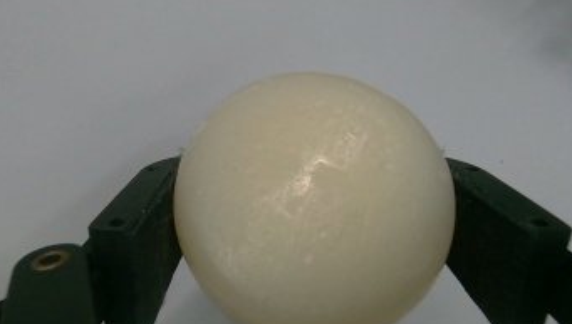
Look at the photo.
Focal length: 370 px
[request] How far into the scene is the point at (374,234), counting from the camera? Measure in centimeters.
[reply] 7.0 cm
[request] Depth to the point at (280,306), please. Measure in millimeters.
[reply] 67 mm
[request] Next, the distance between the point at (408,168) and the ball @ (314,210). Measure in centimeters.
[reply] 2.2 cm
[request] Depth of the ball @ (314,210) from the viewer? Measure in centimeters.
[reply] 7.0 cm
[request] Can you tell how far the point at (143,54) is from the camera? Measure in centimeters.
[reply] 20.8 cm
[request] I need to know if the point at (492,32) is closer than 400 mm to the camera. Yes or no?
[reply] yes
